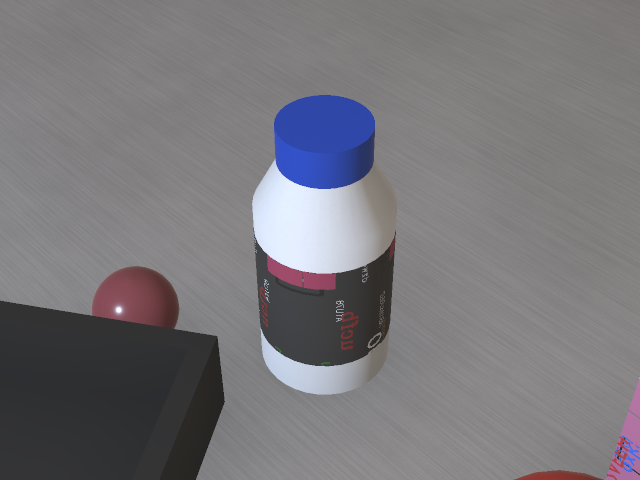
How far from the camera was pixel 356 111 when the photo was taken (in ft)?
0.94

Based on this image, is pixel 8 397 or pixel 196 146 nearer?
pixel 8 397

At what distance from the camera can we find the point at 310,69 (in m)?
0.49

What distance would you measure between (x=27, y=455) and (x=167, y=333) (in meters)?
0.06

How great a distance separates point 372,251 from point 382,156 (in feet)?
0.48

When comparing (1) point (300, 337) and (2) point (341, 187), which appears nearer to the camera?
(2) point (341, 187)

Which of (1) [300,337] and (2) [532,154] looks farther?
(2) [532,154]

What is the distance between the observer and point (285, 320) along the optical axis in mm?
311

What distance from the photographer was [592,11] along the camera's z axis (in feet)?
1.75

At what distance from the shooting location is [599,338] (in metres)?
0.35

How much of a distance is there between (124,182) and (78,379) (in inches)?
4.68

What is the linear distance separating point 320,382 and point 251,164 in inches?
5.32

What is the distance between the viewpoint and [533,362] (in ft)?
1.12

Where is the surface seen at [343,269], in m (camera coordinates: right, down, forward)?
(0.007, 0.009, 0.292)

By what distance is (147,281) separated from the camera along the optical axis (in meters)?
0.33

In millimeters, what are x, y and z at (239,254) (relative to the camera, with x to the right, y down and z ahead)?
(-32, 6, 384)

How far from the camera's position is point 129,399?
0.33 metres
